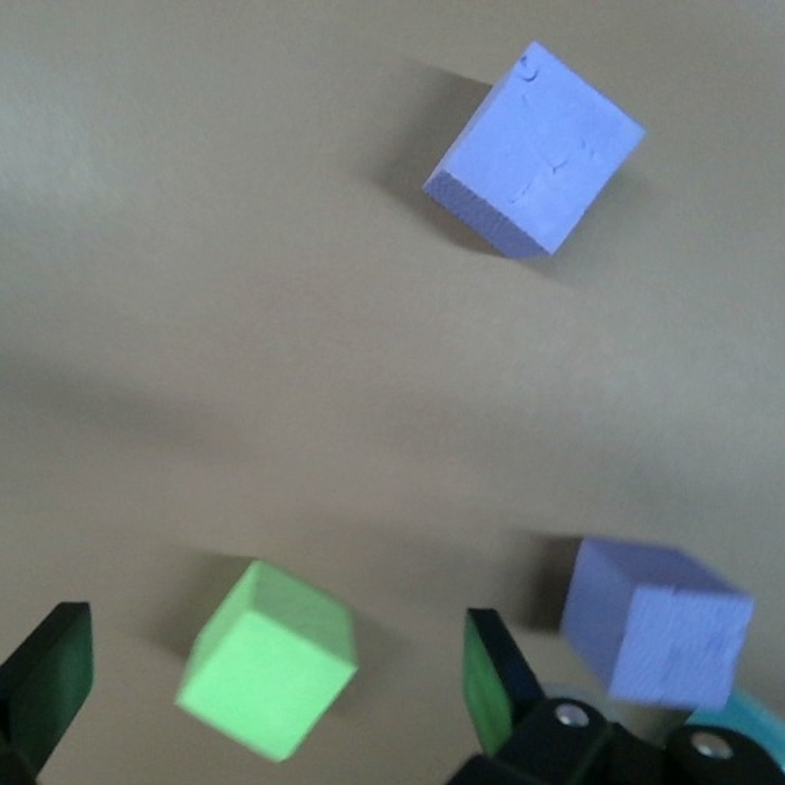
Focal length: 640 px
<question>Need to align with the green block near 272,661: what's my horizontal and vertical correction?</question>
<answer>Left 0.5 inches, down 2.8 inches.</answer>
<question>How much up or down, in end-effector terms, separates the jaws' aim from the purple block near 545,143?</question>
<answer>Up 6.2 inches.</answer>
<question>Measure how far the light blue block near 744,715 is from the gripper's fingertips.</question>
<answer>~12.2 inches.</answer>
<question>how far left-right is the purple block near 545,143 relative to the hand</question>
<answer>Right 4.0 inches.</answer>
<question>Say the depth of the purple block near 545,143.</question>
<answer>~10.1 inches.</answer>
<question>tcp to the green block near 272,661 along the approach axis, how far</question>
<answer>~4.9 inches.</answer>
